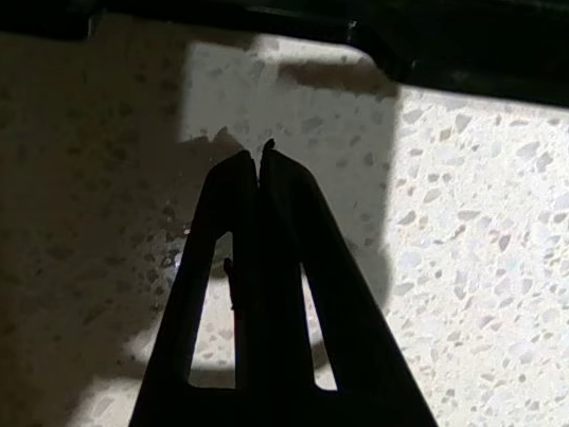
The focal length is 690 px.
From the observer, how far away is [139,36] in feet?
0.46

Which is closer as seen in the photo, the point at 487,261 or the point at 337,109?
the point at 337,109

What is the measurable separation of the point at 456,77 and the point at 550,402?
143mm

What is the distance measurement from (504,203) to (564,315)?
0.140ft

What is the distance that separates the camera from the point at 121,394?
184 mm

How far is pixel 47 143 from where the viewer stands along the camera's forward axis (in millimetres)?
146

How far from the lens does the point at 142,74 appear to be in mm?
143

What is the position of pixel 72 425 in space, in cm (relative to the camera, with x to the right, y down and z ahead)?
(-5.9, 5.9, 18.7)

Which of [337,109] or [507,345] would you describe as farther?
[507,345]

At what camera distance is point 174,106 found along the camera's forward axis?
148 mm

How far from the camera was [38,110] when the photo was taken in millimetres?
143

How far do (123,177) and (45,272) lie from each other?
0.106 feet

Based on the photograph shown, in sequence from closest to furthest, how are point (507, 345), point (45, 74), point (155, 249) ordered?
point (45, 74) → point (155, 249) → point (507, 345)

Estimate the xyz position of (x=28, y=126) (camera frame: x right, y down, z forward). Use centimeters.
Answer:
(-5.6, -1.9, 14.4)

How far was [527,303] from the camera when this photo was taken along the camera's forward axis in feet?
0.63

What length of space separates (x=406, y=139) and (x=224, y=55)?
0.05 meters

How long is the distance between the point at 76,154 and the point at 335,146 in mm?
59

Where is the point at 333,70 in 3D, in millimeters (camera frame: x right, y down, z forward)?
(10, -31, 151)

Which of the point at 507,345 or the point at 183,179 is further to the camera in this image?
the point at 507,345

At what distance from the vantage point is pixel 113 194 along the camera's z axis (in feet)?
0.51

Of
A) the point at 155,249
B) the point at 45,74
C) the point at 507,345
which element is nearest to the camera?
the point at 45,74

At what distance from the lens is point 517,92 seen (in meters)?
0.11

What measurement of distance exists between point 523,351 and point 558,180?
0.05 metres
